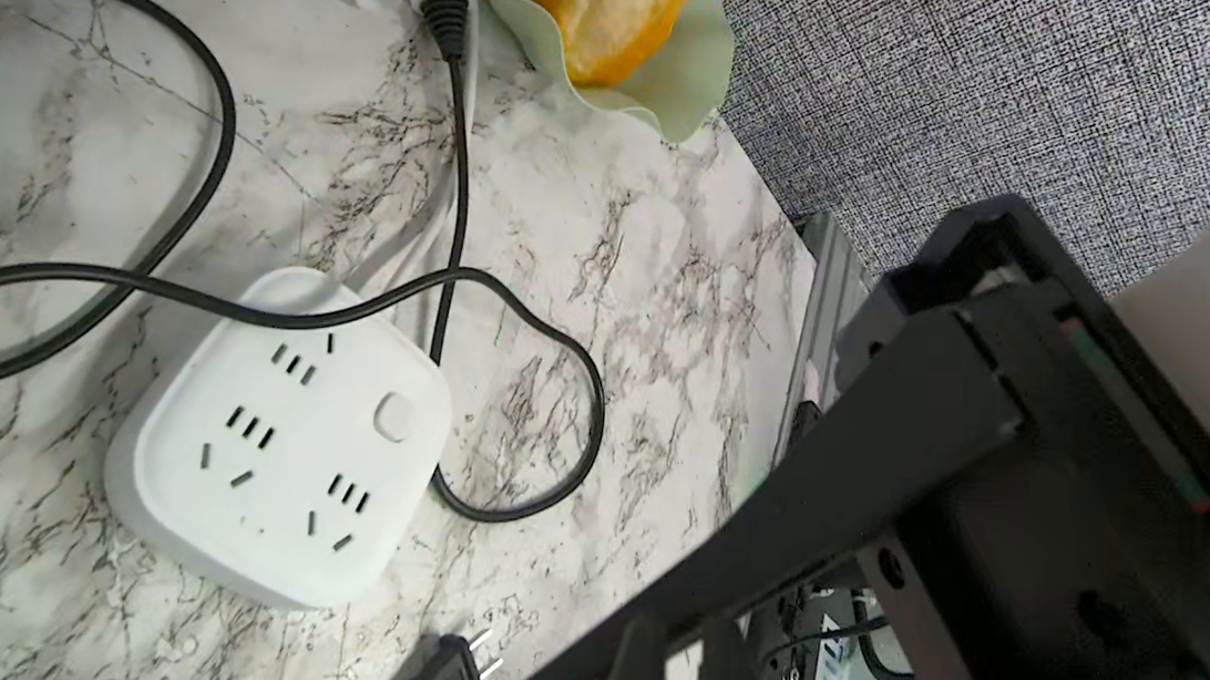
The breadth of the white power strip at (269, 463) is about 9.6 cm.
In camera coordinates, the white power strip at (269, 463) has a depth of 24.9 cm.
